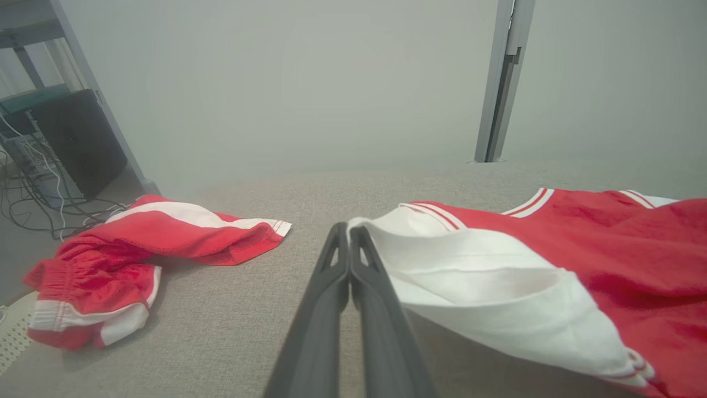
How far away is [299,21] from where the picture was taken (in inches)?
22.63

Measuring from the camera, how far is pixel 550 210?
0.28 metres

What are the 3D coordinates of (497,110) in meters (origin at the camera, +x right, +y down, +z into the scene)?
(0.359, -0.201, 0.664)

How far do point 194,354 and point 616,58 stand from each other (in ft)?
2.93

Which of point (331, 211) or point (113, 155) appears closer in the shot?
point (331, 211)

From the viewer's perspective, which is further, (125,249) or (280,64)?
(280,64)

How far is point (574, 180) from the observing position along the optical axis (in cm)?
34.8

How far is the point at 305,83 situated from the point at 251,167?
288 millimetres

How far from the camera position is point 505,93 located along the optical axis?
0.63 metres

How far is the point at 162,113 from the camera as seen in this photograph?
70.0cm

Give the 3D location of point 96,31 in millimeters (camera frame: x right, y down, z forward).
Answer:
(-594, -373, 598)

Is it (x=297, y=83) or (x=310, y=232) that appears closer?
(x=310, y=232)

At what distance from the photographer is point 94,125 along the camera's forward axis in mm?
1365

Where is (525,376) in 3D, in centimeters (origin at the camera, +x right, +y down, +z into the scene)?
(10.1, 10.8, 15.4)

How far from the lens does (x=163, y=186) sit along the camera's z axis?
826 mm

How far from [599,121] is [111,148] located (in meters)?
2.12

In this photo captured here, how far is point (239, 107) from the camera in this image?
0.68m

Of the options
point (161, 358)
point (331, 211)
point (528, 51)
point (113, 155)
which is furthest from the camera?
point (113, 155)

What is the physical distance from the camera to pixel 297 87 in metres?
0.65

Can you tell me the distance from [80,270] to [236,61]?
560 millimetres

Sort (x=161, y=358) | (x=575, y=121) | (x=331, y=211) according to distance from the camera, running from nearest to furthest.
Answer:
1. (x=161, y=358)
2. (x=331, y=211)
3. (x=575, y=121)

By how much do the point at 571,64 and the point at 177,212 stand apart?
2.617 ft

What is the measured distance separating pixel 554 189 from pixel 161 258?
0.45 metres
